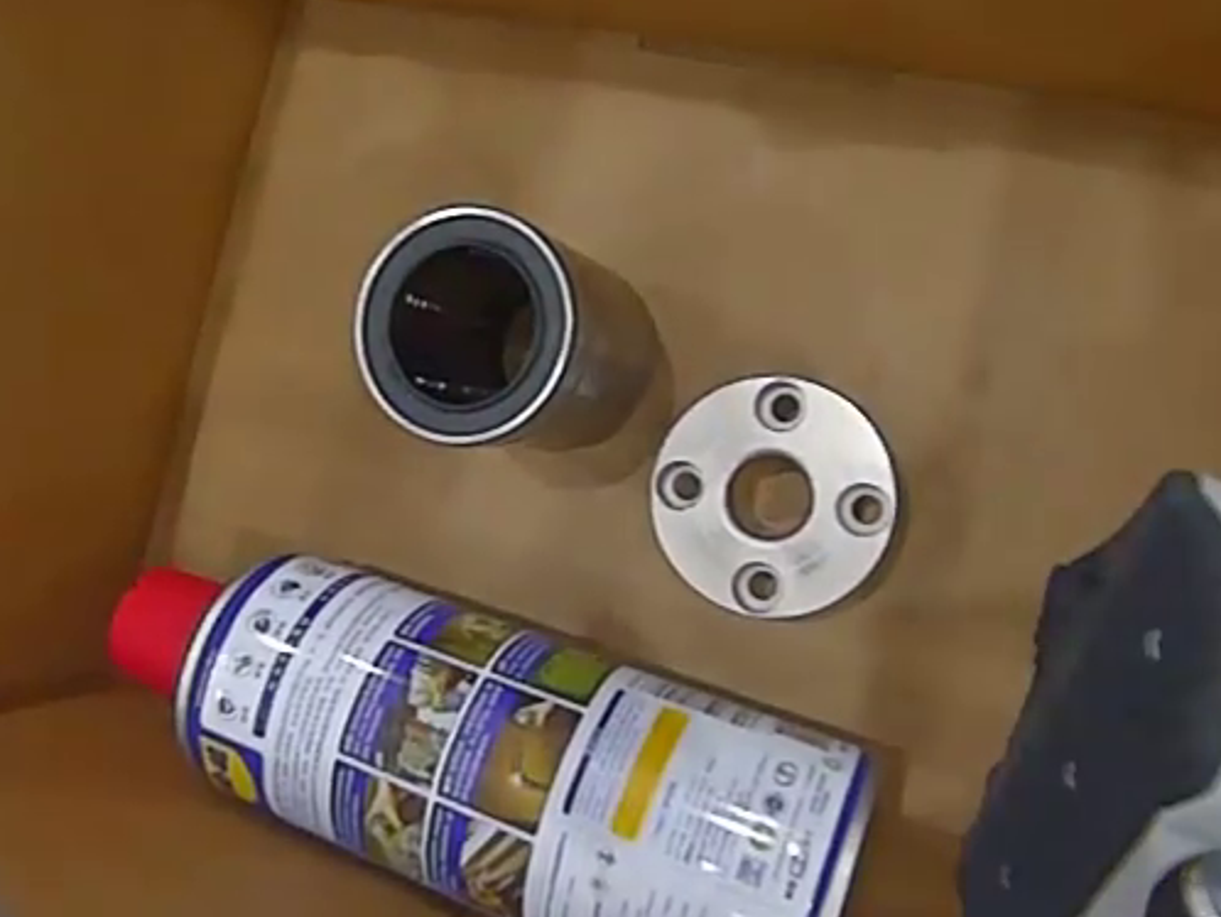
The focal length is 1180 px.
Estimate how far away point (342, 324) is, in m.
0.339
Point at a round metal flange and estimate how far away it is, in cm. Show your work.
Pixel: (780, 503)
Edges: (650, 497), (898, 497)
Size in the image = 898 - 650 = 248 px
Actual size ~ 5.8 cm
Depth = focal length * actual size / size in the image = 1180 * 5.8 / 248 = 27.6 cm
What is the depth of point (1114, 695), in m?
0.085
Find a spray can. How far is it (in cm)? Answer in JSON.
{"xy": [670, 834], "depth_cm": 23.7}
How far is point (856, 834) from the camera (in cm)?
23.1
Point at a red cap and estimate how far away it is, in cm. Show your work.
Pixel: (158, 619)
Edges: (130, 678), (184, 570)
Size in the image = sqrt((184 - 130)**2 + (678 - 570)**2) = 121 px
Actual size ~ 3.1 cm
Depth = focal length * actual size / size in the image = 1180 * 3.1 / 121 = 30.2 cm
